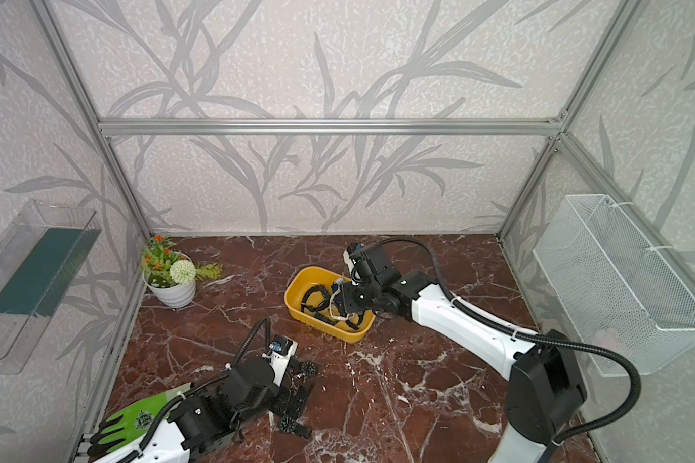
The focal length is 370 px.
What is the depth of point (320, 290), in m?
1.04
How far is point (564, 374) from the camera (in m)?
0.48
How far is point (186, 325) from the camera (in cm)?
102.2
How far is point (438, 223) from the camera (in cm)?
125.7
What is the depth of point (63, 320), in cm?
86.3
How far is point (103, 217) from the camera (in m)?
1.03
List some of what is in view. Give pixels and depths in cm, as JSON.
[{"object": "potted artificial plant", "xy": [170, 276], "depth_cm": 94.0}]
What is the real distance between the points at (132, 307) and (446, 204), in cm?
100.7
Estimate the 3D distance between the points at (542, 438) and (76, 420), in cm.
97.2
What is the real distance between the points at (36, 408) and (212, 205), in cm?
69.0
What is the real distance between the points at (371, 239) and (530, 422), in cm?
80.7
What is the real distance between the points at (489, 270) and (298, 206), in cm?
62.3
